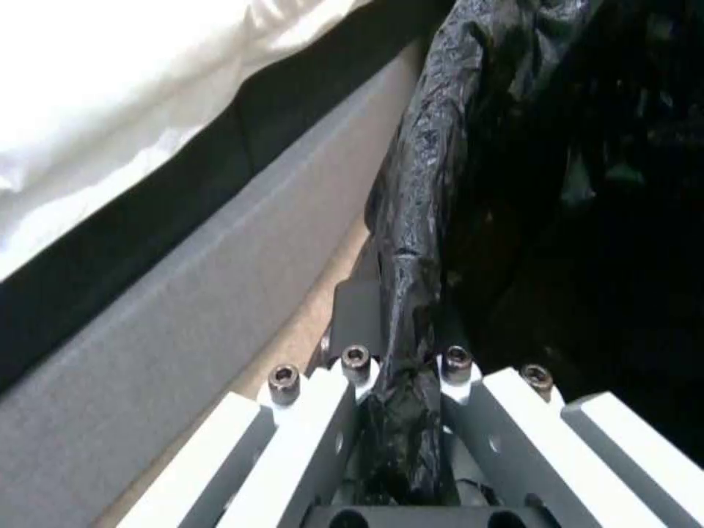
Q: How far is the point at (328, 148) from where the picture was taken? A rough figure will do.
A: Roughly 61 cm
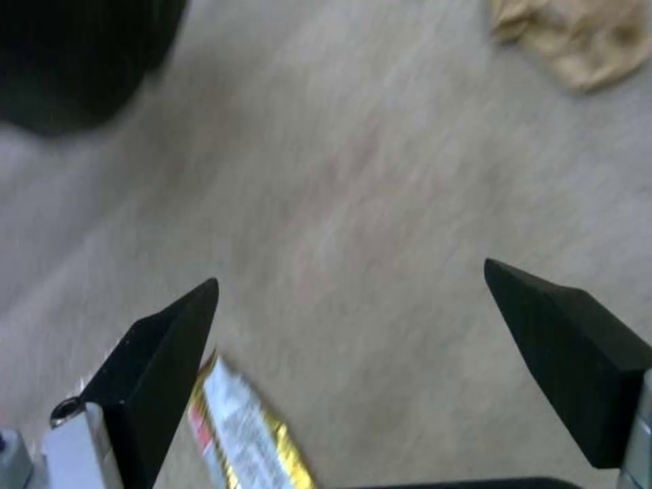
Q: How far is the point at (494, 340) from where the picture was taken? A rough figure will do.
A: Roughly 26 cm
